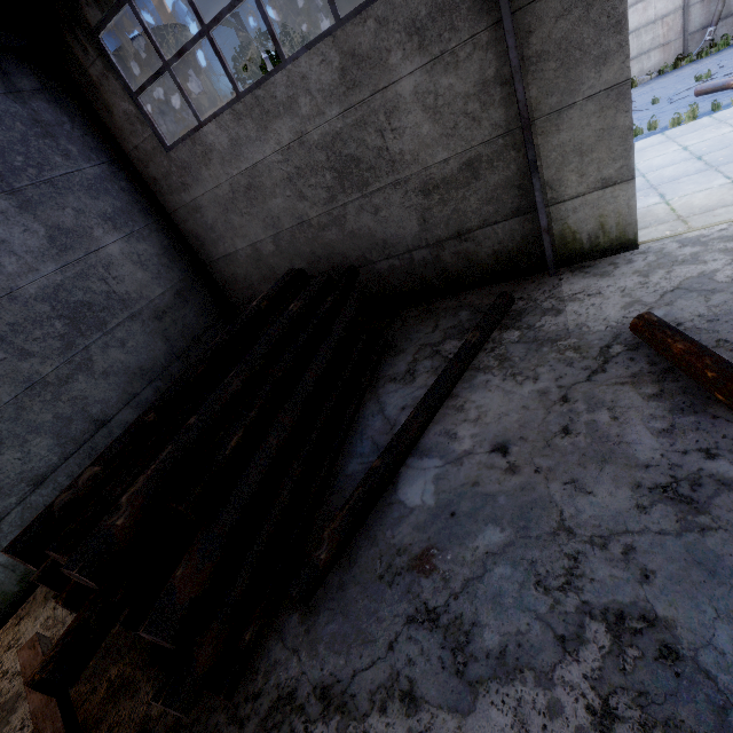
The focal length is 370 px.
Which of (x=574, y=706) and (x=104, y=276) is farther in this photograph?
(x=104, y=276)

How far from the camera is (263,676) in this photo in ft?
11.2

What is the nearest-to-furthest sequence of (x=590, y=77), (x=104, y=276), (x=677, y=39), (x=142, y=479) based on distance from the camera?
(x=142, y=479) < (x=590, y=77) < (x=104, y=276) < (x=677, y=39)

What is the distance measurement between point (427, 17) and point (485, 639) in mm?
7488

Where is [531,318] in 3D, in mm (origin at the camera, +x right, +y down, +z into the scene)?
(2697, -775, 5973)

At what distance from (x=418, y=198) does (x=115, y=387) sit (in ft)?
23.0

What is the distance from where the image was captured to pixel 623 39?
15.6 ft

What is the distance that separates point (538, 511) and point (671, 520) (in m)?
1.00

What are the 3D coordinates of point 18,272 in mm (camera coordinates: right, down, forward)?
(-5994, -1629, 6320)

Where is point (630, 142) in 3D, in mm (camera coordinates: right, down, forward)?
(3883, -3293, 5391)

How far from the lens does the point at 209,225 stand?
8.60 m

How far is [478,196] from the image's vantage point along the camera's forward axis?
6.47 meters

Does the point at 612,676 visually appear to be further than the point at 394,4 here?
No

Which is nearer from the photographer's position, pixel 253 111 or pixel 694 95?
pixel 253 111

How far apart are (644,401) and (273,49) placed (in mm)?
28942

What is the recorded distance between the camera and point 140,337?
794 centimetres

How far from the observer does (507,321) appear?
6.21 m

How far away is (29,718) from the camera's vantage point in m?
4.13

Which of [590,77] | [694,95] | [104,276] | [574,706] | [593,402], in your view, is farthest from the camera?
[694,95]

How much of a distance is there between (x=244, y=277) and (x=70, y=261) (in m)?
3.45

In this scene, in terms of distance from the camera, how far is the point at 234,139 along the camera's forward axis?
7.14 m

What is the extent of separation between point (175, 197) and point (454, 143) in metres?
6.27

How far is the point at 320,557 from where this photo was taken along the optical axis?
12.5ft
